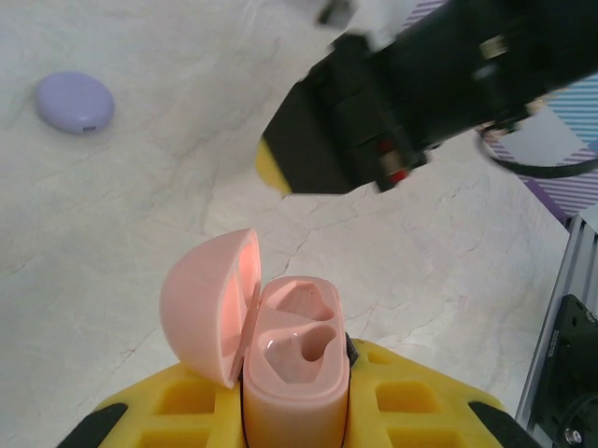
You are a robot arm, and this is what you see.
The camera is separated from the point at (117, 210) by 252 mm.
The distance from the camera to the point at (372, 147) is 160 mm.
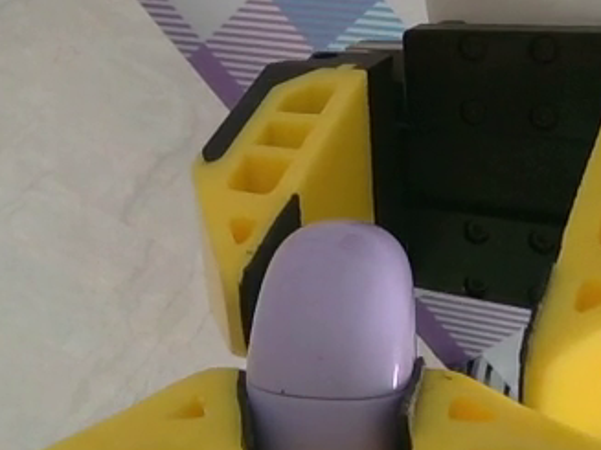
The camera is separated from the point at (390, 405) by 80 mm.
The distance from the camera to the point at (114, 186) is 515 mm.
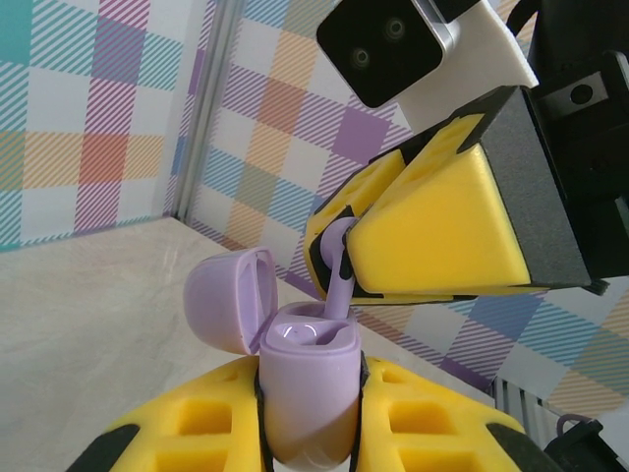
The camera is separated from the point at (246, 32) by 762 mm.
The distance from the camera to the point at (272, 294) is 99 mm.
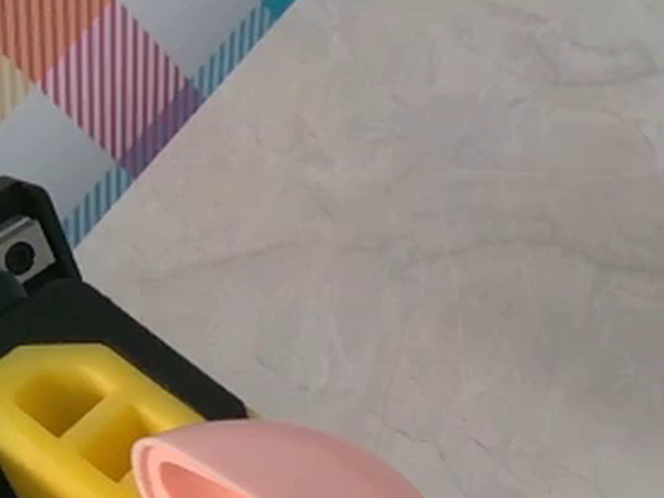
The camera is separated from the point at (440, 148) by 562 mm.
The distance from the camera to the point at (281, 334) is 541 mm.
